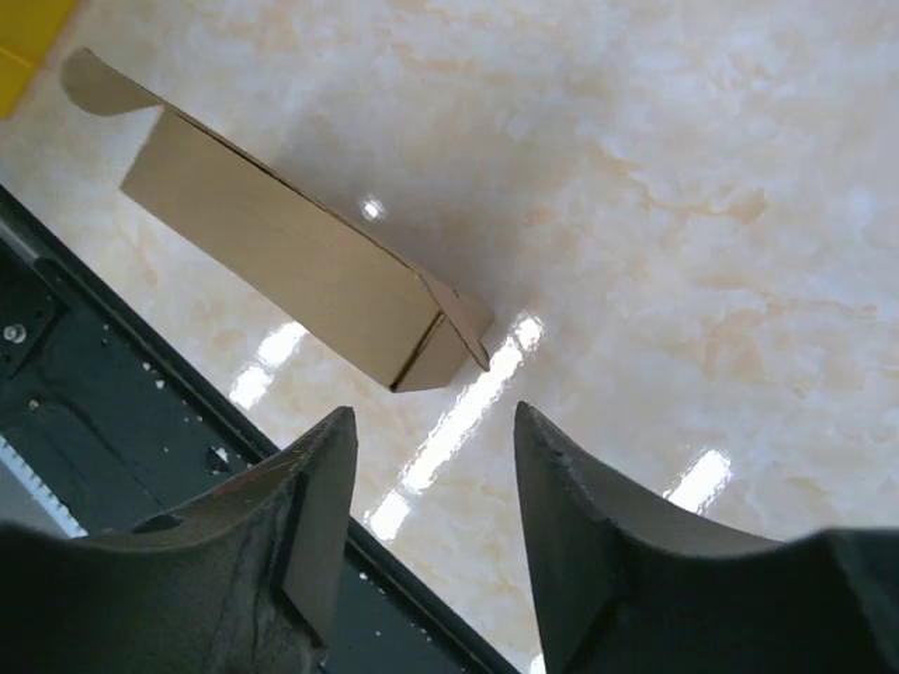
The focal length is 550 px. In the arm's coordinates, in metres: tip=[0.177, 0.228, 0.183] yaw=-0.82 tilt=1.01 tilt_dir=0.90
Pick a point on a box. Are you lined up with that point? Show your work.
Box: pixel (375, 308)
Going straight down, the gripper lands at: (509, 411)
Offset right in the picture ≈ -0.047 m
Offset up in the picture ≈ 0.045 m
Picture right, in the arm's axes = (cos(yaw), sin(yaw)) = (cos(-0.82), sin(-0.82)) = (0.682, -0.731)
Picture up, in the arm's axes = (-sin(yaw), cos(yaw)) = (0.731, 0.682)
Move = offset right × picture right + offset up × picture up = -0.047 × (0.682, -0.731) + 0.045 × (0.731, 0.682) = (0.001, 0.065) m
New position = tip + move = (0.177, 0.228) + (0.001, 0.065) = (0.178, 0.293) m
Distance to move = √(0.001² + 0.065²) = 0.065 m
Lined up (within 0.02 m)? 0.065 ≥ 0.02, so no
